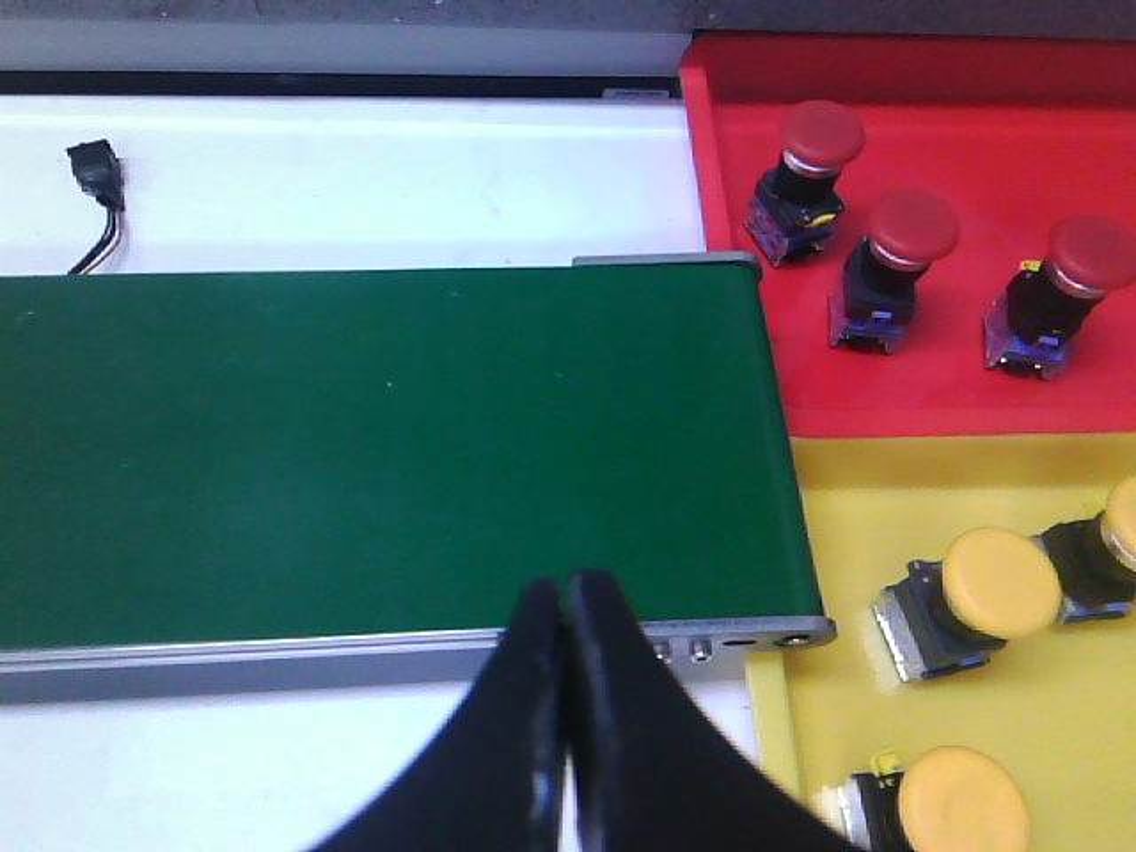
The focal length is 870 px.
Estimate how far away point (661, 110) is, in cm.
50.8
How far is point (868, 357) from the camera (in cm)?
42.3
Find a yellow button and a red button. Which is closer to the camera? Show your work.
Yellow button: at (961, 803), depth ≈ 25.9 cm
Red button: at (822, 132), depth ≈ 39.2 cm
Comparison: 25.9 < 39.2
Answer: yellow button
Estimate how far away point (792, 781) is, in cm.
30.7
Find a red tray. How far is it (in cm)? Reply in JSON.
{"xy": [1012, 128], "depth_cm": 50.4}
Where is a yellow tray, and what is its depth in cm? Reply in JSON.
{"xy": [1051, 705], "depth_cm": 34.5}
